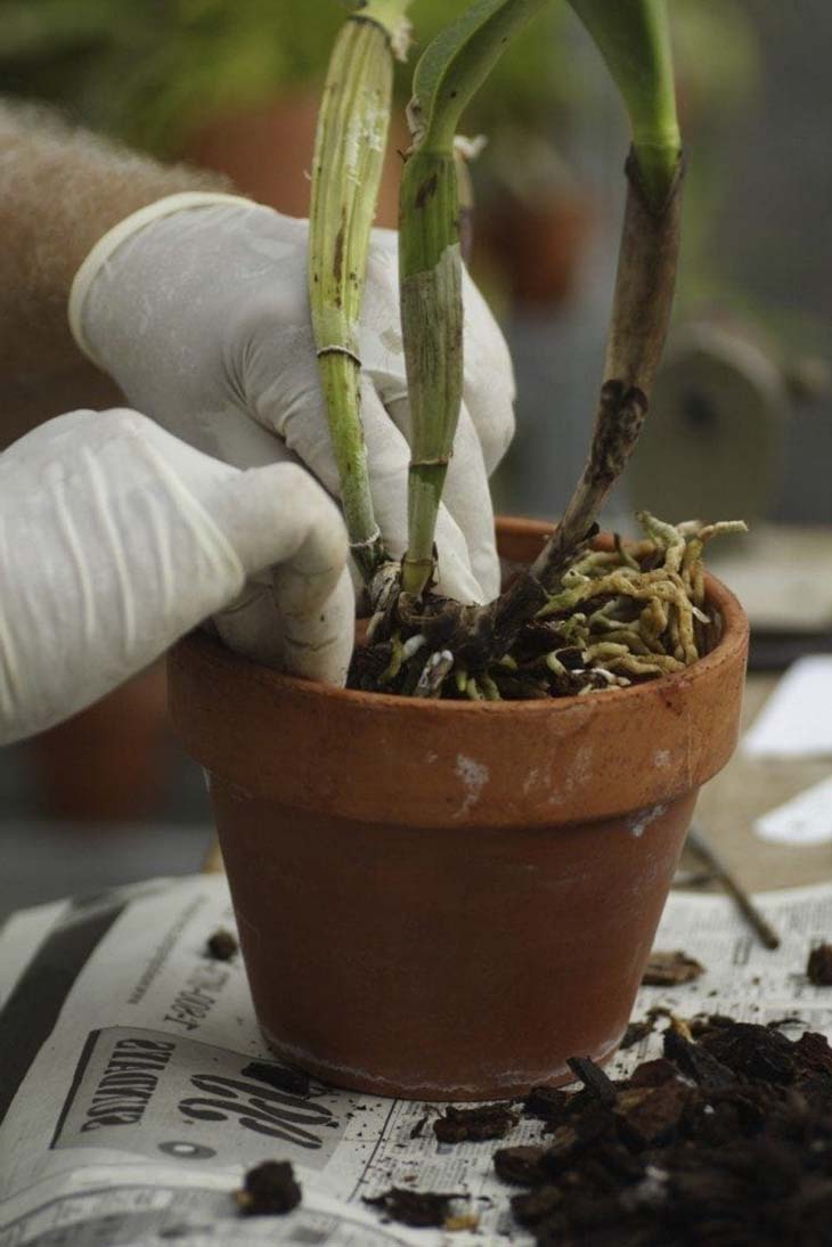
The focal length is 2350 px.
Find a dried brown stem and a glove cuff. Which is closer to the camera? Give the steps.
Dried brown stem: pixel (612, 402), depth ~ 59.9 cm
Glove cuff: pixel (122, 236), depth ~ 73.1 cm
Comparison: 59.9 < 73.1
Closer: dried brown stem
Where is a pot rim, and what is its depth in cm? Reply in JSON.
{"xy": [458, 734], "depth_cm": 61.6}
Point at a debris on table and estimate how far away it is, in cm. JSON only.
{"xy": [415, 1207], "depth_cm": 60.7}
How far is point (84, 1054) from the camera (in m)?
0.69
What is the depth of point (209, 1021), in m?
0.72
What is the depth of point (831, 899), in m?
0.81
